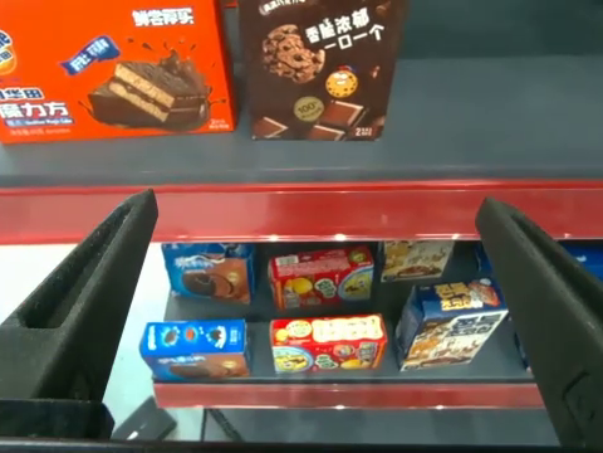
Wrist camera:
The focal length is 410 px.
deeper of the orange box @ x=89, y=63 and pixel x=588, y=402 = The orange box @ x=89, y=63
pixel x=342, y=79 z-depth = 23.6 centimetres
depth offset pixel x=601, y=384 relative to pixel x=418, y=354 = -46.2 centimetres
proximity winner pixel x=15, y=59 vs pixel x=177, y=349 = Pixel x=15, y=59
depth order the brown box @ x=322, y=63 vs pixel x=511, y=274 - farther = The brown box @ x=322, y=63
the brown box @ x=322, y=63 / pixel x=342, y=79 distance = 1.5 centimetres
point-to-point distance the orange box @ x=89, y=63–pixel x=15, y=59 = 4.3 centimetres
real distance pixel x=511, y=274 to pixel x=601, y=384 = 3.5 centimetres
